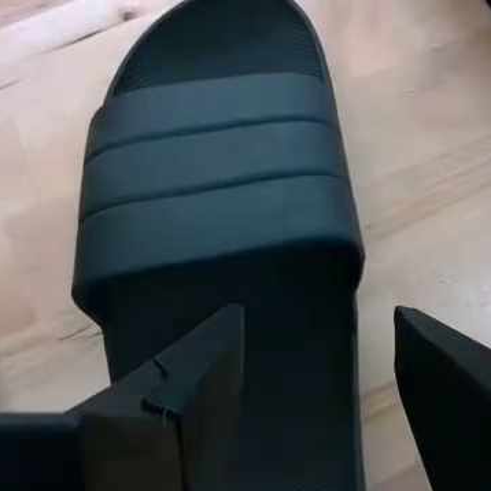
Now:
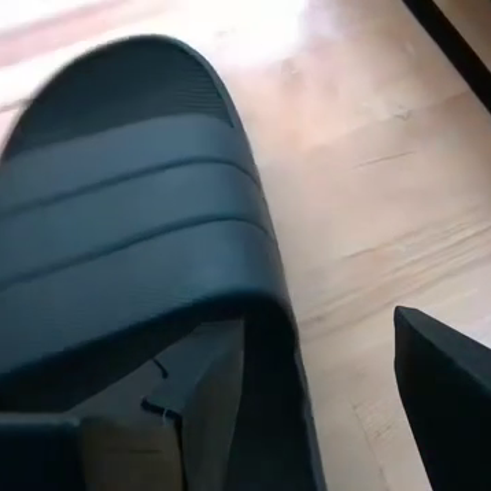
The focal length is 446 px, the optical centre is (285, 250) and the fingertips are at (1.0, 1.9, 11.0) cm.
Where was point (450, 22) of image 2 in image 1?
out of view
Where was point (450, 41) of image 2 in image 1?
out of view
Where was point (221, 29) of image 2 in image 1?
out of view
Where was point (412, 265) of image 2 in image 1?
[445, 182]
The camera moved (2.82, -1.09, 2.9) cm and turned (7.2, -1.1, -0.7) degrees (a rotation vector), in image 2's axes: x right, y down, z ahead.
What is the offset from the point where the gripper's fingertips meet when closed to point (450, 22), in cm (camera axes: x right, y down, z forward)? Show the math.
Match in image 1: out of view, so can't triangulate
Depth ≈ 19.6 cm
Right of the camera = (x - centre x) · depth / focal length = (450 - 285) · 19.6 / 446 = 7.3 cm
Down from the camera = (y - centre y) · depth / focal length = (22 - 250) · 19.6 / 446 = -10.0 cm
From the fingertips = (right, down, depth) - fingertips = (7.3, -10.0, 19.6) - (1.0, 1.9, 11.0) = (6.3, -11.9, 8.6) cm
Would the fingertips close on that exact spot? no
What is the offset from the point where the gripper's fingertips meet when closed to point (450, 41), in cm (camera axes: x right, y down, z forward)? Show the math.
Match in image 1: out of view, so can't triangulate
Depth ≈ 19.8 cm
Right of the camera = (x - centre x) · depth / focal length = (450 - 285) · 19.8 / 446 = 7.3 cm
Down from the camera = (y - centre y) · depth / focal length = (41 - 250) · 19.8 / 446 = -9.3 cm
From the fingertips = (right, down, depth) - fingertips = (7.3, -9.3, 19.8) - (1.0, 1.9, 11.0) = (6.3, -11.2, 8.8) cm
Would the fingertips close on that exact spot? no
